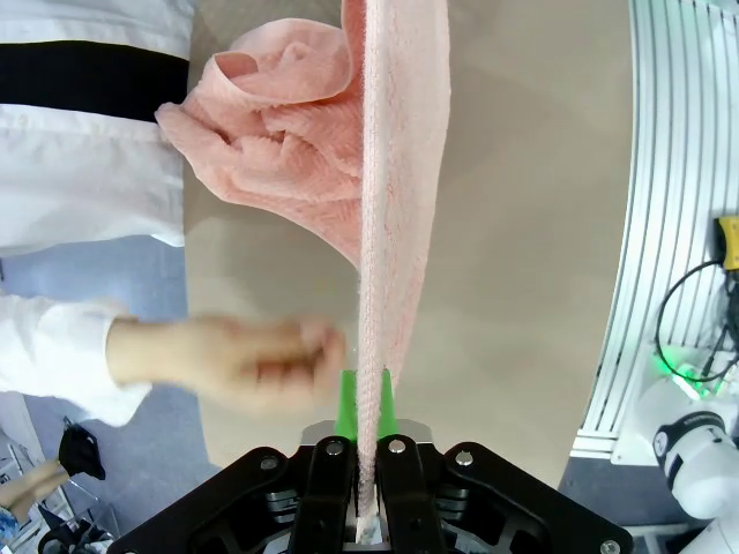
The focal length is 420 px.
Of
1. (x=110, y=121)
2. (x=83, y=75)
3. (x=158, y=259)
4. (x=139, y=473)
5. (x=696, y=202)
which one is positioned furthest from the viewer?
(x=139, y=473)

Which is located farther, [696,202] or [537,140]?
[696,202]

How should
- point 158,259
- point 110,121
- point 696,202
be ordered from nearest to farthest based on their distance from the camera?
point 110,121 < point 696,202 < point 158,259

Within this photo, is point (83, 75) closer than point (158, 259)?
Yes

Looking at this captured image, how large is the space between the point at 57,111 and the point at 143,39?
0.545 feet

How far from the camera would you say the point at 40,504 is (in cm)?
215.8

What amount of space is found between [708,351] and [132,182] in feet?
3.020

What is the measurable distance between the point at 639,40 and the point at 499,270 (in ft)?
1.454

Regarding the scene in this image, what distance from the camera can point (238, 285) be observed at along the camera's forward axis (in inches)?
22.86

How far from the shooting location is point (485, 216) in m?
0.472

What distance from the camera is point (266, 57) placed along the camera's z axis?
1.446 ft

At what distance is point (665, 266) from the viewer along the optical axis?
0.545 metres

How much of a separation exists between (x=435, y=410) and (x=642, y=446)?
16.59 inches

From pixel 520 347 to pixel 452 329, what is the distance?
0.090 m

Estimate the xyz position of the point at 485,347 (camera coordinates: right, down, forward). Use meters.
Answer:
(0.148, 0.081, 0.509)

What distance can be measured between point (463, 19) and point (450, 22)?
0.053 feet

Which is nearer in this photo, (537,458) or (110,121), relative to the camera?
(110,121)

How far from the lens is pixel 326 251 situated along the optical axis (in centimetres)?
53.4

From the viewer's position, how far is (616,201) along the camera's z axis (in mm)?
425

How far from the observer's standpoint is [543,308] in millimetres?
478

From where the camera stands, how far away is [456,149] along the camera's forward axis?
461mm

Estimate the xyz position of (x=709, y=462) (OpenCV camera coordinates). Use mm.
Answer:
(436, 229, 370)

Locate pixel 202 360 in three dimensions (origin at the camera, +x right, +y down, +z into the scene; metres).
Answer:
(-0.123, 0.058, 0.293)
